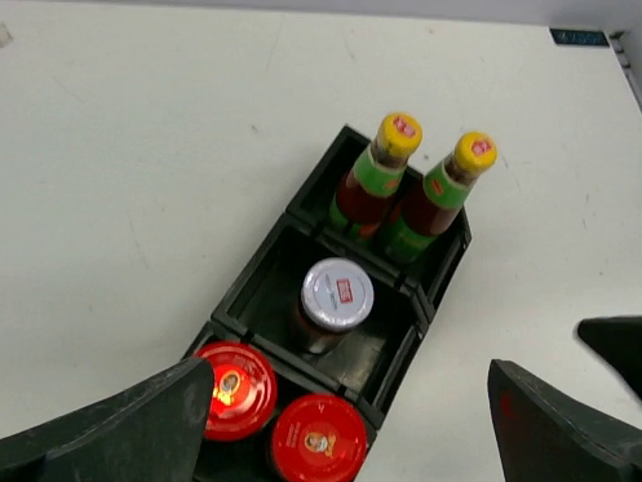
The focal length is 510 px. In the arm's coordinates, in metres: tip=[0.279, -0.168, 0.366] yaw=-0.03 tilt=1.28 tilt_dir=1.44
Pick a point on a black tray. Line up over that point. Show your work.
Black tray: pixel (311, 194)
Where the gripper would land: (242, 463)
Gap right in the picture ≈ 0.037 m
Gap up in the picture ≈ 0.244 m
Picture right, in the arm's axes = (cos(yaw), sin(yaw)) = (cos(-0.03), sin(-0.03)) = (1.000, -0.030)
Picture up, in the arm's axes = (-sin(yaw), cos(yaw)) = (0.030, 1.000)
Move = gap right × picture right + gap up × picture up = 0.037 × (1.000, -0.030) + 0.244 × (0.030, 1.000) = (0.044, 0.243) m
Target = tip + move = (0.279, -0.168) + (0.044, 0.243) = (0.323, 0.075) m
Distance to move = √(0.044² + 0.243²) = 0.247 m
Lined up before the move (within 0.02 m)? 0.247 ≥ 0.02, so no
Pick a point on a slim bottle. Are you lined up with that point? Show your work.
Slim bottle: pixel (366, 191)
Where the gripper would land: (242, 463)
Gap right in the picture ≈ 0.072 m
Gap up in the picture ≈ 0.212 m
Picture right, in the arm's axes = (cos(yaw), sin(yaw)) = (cos(-0.03), sin(-0.03)) = (1.000, -0.030)
Picture up, in the arm's axes = (-sin(yaw), cos(yaw)) = (0.030, 1.000)
Move = gap right × picture right + gap up × picture up = 0.072 × (1.000, -0.030) + 0.212 × (0.030, 1.000) = (0.078, 0.210) m
Target = tip + move = (0.279, -0.168) + (0.078, 0.210) = (0.357, 0.042) m
Distance to move = √(0.078² + 0.210²) = 0.224 m
Lined up (within 0.02 m)? 0.224 ≥ 0.02, so no
